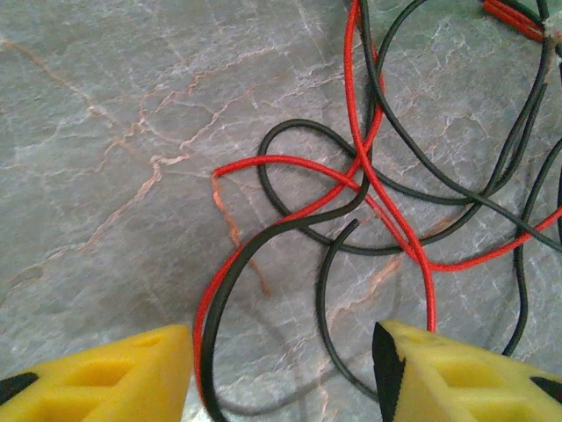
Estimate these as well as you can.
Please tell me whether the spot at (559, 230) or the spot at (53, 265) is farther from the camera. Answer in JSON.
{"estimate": "spot at (559, 230)"}

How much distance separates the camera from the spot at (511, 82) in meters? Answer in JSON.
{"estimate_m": 0.177}

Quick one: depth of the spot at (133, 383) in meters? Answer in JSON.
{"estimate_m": 0.062}

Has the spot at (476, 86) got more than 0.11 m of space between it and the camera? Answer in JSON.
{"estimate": true}

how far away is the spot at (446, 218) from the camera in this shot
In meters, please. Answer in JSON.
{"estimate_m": 0.163}

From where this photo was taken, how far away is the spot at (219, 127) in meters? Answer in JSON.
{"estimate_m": 0.137}

